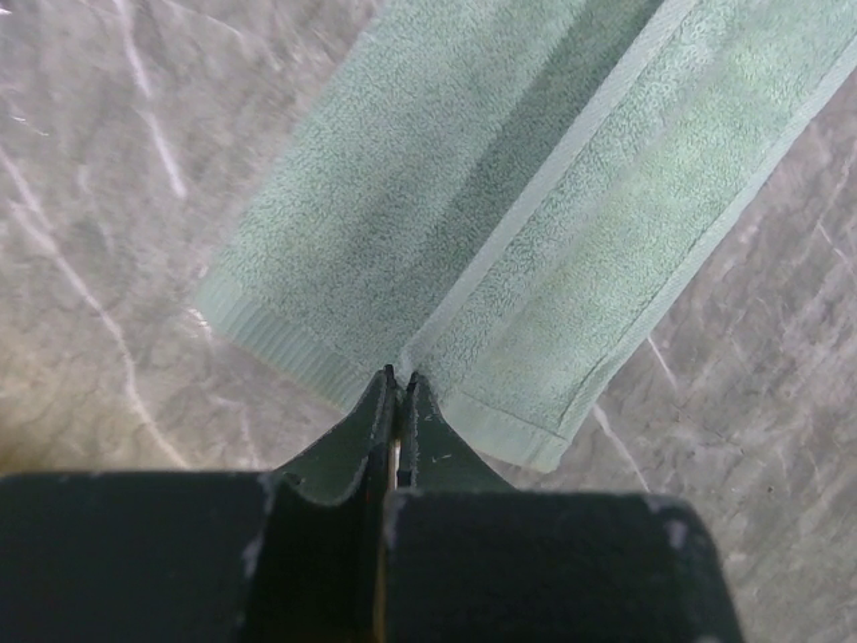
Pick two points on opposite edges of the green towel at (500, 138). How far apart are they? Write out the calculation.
Physical span ≈ 13.5 cm
Opposite edges: (363, 35), (688, 279)
Span in the image = sqrt((688 - 363)^2 + (279 - 35)^2) = 406 px
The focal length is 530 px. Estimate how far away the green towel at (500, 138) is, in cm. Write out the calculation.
Depth = focal length * physical span / span in the image = 530 * 13.5 / 406 = 17.6 cm
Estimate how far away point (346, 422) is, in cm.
10.5
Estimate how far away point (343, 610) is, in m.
0.063
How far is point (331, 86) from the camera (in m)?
0.156
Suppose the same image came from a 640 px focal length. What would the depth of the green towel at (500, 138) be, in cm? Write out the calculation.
Depth = focal length * physical span / span in the image = 640 * 13.5 / 406 = 21.3 cm
